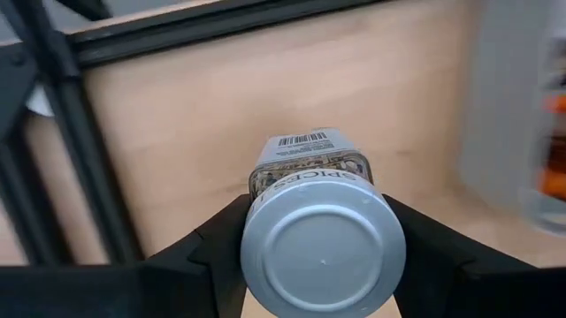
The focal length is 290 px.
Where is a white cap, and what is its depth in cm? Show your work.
Position in the image: (323, 239)
Endpoints: (242, 242), (404, 242)
Size in the image = 404 - 242 = 162 px
Real size: about 4.3 cm
Distance from the camera = focal length * real size / size in the image = 290 * 4.3 / 162 = 7.7 cm
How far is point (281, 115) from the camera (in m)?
0.230
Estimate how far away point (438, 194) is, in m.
0.256
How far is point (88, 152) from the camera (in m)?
0.200
